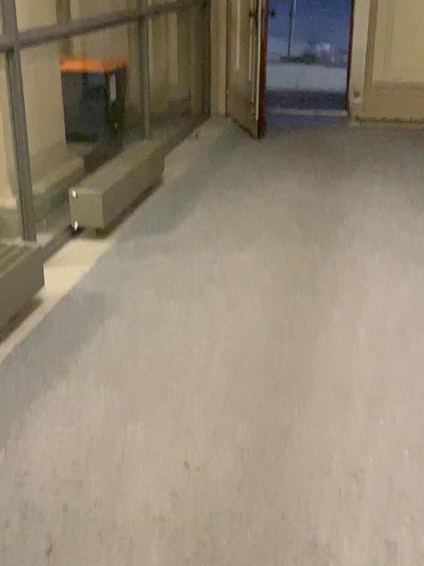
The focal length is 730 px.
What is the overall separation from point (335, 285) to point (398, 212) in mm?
1249

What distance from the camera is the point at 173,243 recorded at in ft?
13.8

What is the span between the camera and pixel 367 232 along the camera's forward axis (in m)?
4.36

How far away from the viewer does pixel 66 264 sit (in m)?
3.85

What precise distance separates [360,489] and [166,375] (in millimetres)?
893

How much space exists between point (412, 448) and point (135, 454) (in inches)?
35.3

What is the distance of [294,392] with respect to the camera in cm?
278

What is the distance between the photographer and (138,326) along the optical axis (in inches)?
128

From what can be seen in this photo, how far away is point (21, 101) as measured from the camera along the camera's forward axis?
13.6ft

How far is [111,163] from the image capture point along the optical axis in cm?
445

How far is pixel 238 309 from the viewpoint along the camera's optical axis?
3420mm

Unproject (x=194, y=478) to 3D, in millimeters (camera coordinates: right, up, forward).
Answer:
(-57, -599, 2324)

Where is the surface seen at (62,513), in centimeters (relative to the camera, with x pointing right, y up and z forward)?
(-43, -66, 217)

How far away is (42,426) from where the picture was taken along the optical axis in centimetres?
256

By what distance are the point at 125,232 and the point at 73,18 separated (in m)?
1.49

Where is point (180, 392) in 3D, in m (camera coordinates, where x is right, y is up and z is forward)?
(-0.12, -0.40, 2.77)
